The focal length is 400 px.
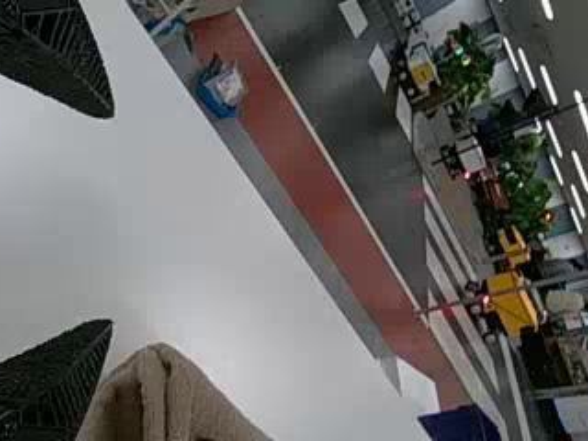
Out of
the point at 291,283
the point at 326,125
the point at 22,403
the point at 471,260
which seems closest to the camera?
the point at 22,403

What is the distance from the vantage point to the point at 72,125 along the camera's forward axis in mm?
286

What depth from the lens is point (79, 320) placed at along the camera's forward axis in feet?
0.794

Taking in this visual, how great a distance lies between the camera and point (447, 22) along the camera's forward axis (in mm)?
8476

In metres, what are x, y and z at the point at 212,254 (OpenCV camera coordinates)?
(-0.076, 0.032, 0.367)

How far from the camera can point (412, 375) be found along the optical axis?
7.774ft

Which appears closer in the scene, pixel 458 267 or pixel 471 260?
pixel 458 267

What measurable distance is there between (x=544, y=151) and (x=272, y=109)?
265.79 inches

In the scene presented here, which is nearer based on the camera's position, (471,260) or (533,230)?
(471,260)

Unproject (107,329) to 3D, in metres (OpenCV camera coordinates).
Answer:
(-0.084, 0.049, 0.175)

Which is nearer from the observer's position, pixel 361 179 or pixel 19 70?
pixel 19 70

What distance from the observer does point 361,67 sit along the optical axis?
5428mm

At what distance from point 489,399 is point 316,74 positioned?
403.2cm

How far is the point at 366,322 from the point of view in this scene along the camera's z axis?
281.7 centimetres

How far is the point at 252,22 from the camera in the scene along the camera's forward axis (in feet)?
9.630

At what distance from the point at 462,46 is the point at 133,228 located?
31.014 ft

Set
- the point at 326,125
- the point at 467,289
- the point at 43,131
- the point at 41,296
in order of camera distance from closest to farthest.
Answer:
the point at 41,296
the point at 43,131
the point at 326,125
the point at 467,289

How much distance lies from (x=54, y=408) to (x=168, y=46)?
194.6cm

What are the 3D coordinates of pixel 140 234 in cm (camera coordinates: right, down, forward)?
(-12.0, 1.1, 30.4)

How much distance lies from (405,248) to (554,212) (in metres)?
5.069

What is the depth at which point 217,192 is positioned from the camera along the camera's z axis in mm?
408

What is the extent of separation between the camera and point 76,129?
288 mm

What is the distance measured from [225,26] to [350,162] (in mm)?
1573
